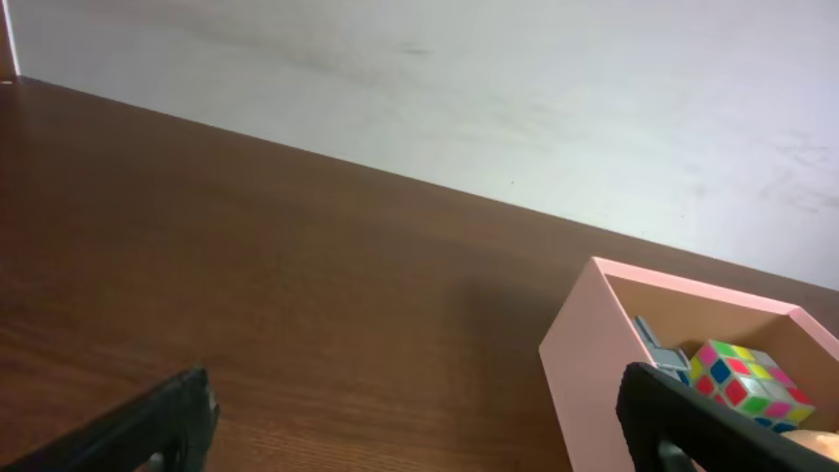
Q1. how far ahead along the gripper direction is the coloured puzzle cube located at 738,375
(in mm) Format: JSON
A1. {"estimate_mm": 171}

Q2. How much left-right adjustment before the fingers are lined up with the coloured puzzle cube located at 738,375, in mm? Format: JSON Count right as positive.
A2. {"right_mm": 241}

